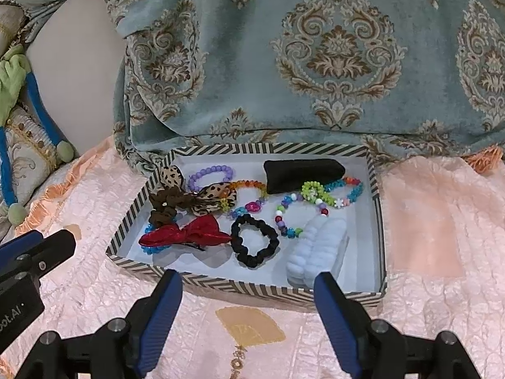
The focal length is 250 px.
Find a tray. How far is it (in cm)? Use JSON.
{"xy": [214, 267], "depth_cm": 29.0}
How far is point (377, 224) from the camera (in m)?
0.255
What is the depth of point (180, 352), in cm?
22.2
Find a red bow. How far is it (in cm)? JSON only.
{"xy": [203, 232], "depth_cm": 30.0}
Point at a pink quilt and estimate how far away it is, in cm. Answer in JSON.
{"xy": [432, 209], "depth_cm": 27.3}
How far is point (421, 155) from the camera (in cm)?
30.4
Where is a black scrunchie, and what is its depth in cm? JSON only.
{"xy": [251, 261], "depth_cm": 27.5}
